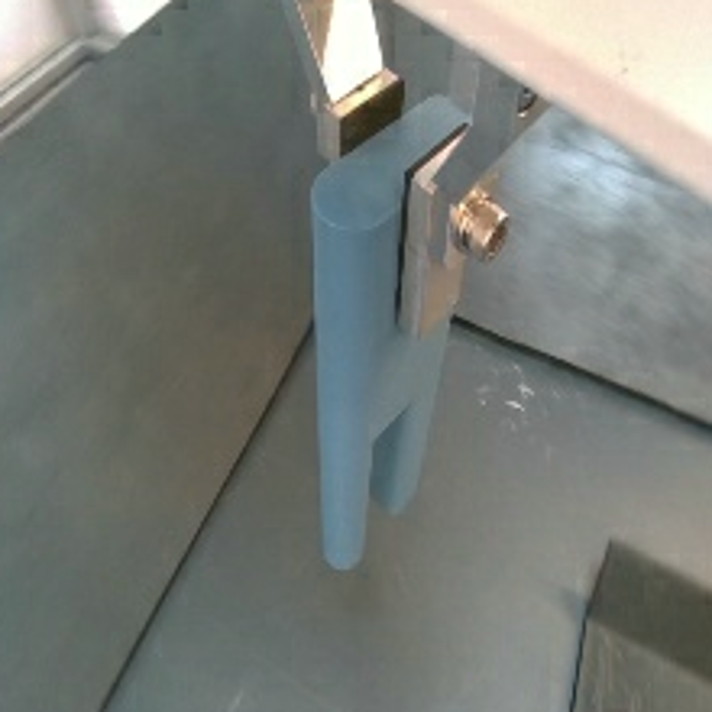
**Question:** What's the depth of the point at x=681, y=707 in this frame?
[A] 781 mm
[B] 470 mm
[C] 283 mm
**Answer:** [C] 283 mm

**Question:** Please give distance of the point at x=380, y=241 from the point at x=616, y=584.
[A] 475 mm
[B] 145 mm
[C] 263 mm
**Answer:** [C] 263 mm

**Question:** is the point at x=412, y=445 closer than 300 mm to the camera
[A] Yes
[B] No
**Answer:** [A] Yes

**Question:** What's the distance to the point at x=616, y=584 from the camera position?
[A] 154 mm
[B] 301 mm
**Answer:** [B] 301 mm

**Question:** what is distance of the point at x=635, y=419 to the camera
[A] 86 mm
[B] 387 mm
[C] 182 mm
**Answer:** [B] 387 mm

